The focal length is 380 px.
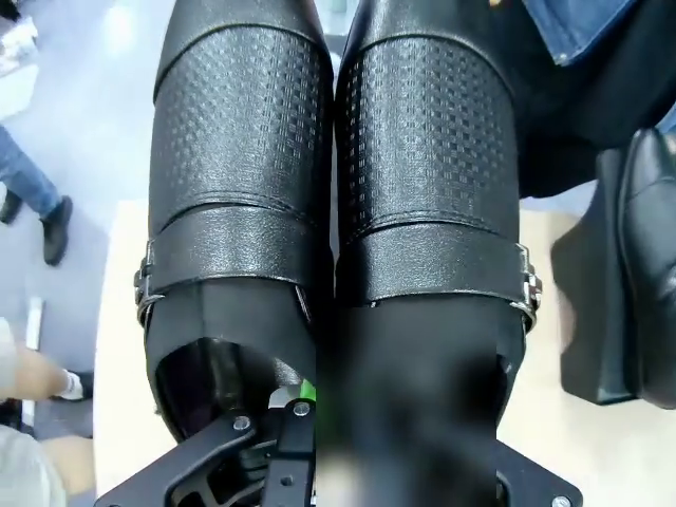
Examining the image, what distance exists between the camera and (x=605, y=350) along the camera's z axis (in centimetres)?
29.2

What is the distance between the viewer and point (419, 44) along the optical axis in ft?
0.369

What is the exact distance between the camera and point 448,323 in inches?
3.79

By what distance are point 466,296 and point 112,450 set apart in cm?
39.0

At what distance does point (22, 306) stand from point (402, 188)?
162.6 centimetres

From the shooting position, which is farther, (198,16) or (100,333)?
(100,333)

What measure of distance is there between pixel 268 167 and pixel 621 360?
367mm

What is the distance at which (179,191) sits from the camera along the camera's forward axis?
0.355 feet

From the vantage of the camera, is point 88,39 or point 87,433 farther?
point 88,39

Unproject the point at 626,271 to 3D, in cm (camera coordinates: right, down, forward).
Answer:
(27.6, 1.2, 29.2)

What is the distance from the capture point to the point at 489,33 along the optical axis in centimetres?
12.1

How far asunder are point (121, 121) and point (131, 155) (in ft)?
0.660

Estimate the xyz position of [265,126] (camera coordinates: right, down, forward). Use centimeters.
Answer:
(-2.2, -4.1, 11.2)

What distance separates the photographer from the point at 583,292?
0.334 meters

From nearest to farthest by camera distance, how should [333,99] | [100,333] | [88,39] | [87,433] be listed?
[333,99] → [100,333] → [87,433] → [88,39]

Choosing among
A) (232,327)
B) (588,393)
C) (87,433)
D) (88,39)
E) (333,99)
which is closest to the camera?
(232,327)

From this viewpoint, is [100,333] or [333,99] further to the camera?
[100,333]

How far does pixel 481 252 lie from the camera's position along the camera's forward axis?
10.5 centimetres

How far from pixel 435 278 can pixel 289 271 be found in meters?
0.040

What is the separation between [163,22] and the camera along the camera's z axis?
1.557 metres

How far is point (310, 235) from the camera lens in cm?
11.5

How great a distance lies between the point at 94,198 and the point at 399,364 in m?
1.534

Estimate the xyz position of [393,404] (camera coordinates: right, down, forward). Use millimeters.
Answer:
(13, 35, 87)
